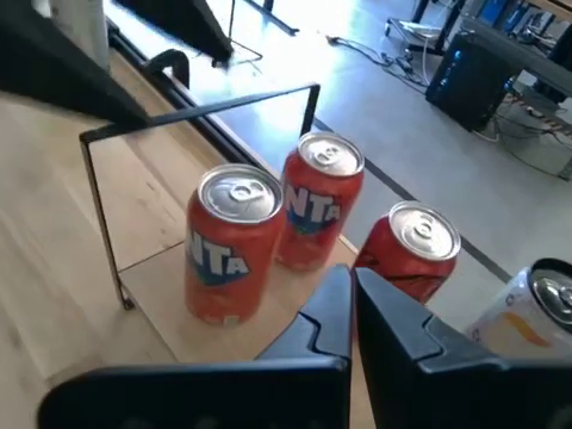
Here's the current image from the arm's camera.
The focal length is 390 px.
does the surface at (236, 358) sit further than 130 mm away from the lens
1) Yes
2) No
1) Yes

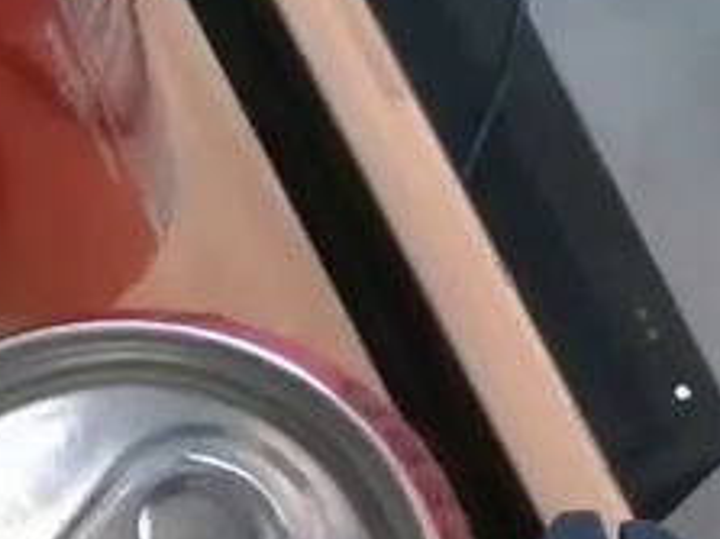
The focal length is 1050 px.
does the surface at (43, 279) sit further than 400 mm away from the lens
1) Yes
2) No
2) No

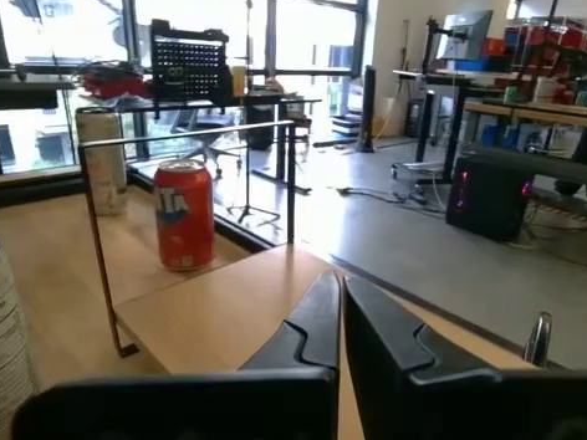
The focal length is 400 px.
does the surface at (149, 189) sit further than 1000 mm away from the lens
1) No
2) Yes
1) No

